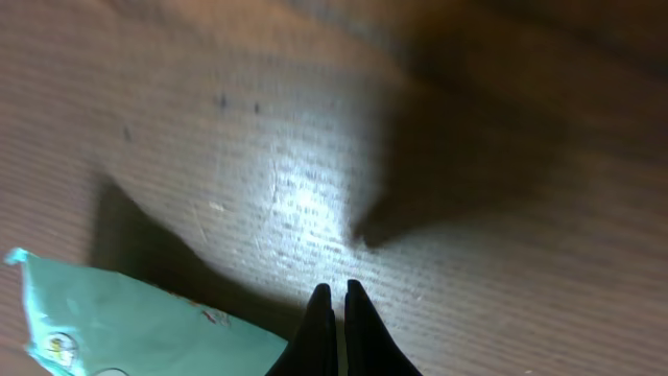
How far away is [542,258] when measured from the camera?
0.096 metres

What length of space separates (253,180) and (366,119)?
41 millimetres

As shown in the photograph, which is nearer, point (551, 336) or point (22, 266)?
point (551, 336)

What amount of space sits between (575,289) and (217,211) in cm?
11.3

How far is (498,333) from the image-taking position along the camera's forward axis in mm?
109

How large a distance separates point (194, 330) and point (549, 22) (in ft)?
0.455

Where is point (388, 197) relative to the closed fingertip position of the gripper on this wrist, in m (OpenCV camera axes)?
(0.017, -0.031, 0.005)

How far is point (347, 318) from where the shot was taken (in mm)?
78

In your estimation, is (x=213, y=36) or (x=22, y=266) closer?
(x=213, y=36)

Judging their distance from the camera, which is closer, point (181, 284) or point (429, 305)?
point (429, 305)

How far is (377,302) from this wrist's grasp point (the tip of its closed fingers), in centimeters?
2.6

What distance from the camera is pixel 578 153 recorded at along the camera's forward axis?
0.084 meters

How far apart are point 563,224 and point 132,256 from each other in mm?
149

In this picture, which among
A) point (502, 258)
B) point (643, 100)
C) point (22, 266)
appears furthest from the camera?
point (22, 266)

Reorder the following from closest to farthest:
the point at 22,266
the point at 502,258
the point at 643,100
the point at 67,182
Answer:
the point at 643,100, the point at 502,258, the point at 67,182, the point at 22,266

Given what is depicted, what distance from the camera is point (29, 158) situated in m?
0.125

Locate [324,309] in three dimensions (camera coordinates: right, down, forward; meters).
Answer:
(-0.002, 0.028, 0.077)

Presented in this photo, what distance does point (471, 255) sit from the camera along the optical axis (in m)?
0.101

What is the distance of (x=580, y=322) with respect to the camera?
101mm

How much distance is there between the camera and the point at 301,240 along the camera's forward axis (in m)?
0.112

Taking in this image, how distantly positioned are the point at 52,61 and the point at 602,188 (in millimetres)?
165

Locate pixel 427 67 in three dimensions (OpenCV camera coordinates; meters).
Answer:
(0.024, -0.030, 0.085)

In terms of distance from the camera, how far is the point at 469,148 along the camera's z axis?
90 mm

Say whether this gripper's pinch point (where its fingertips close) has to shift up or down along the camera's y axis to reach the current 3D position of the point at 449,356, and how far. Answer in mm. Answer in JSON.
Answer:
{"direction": "down", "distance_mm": 24}

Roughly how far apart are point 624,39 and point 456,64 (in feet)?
0.115

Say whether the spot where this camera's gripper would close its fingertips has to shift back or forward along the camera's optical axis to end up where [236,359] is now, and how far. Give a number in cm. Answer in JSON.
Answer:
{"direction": "forward", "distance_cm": 2.4}

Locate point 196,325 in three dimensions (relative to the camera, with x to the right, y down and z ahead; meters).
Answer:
(-0.048, 0.050, 0.121)
